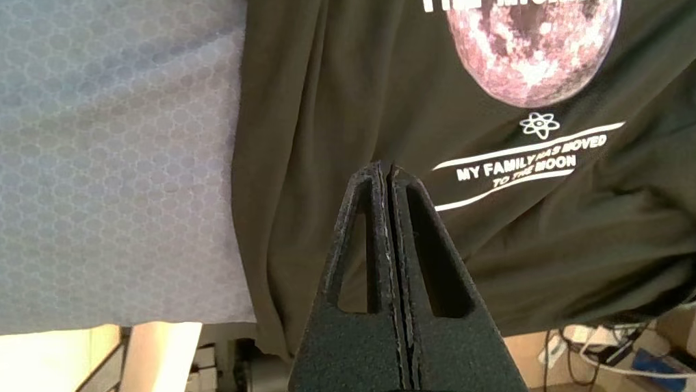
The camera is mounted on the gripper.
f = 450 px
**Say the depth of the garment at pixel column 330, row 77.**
21.1 centimeters

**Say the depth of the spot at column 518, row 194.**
28.2 centimeters

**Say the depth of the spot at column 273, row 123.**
20.6 centimeters

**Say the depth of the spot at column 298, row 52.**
19.8 centimeters

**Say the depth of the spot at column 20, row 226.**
19.5 centimeters

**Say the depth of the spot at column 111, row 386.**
62.4 centimeters

